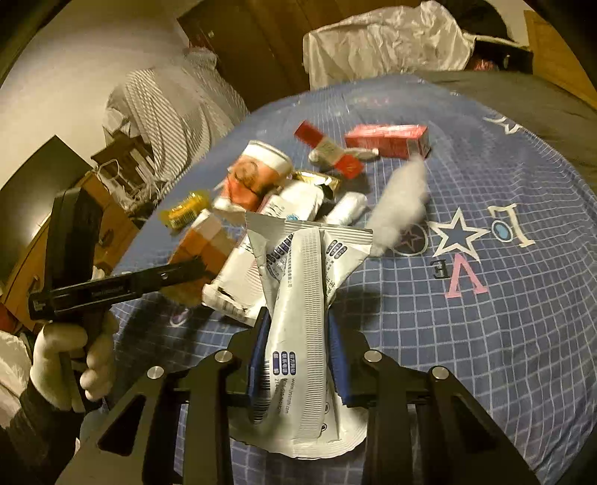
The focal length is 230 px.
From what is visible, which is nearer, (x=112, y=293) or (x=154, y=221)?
(x=112, y=293)

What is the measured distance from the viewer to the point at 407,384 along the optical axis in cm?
6.4

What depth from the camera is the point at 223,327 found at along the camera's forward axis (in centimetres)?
20.3

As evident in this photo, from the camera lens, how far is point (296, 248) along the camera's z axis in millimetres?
116

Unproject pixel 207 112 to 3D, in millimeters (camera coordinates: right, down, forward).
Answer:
(-711, -1116, 1435)

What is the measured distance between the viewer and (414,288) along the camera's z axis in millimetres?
160

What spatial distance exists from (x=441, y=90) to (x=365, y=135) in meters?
0.516

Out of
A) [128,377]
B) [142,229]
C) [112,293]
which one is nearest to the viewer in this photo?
[112,293]

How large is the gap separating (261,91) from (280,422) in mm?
2868

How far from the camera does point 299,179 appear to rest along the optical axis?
0.807ft

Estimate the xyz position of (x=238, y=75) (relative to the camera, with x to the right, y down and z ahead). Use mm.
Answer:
(-690, -2065, 1983)

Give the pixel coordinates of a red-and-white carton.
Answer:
(328, 149)

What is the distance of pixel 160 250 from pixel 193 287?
22.6cm

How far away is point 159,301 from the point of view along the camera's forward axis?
26.5 centimetres

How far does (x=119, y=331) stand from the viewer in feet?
0.849

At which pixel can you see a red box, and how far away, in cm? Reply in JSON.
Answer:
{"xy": [388, 140], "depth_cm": 28.8}

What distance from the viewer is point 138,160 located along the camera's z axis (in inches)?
49.91

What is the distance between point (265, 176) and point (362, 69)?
4.683ft
